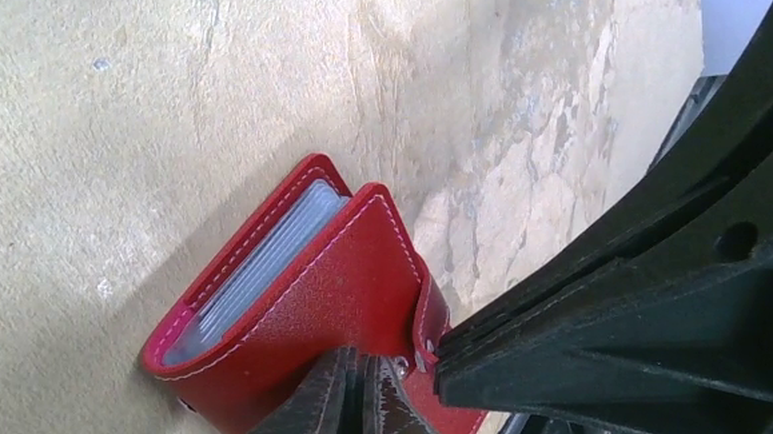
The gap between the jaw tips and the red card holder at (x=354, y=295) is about 18 mm.
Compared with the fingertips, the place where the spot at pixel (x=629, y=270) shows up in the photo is higher.
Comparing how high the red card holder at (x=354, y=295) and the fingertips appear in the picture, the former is higher.
